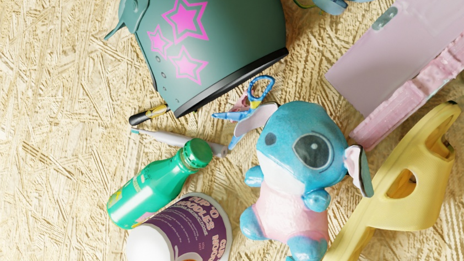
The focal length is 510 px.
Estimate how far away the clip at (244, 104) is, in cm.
72.8
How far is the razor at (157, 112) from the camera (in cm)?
81.0
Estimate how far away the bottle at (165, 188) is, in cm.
78.1
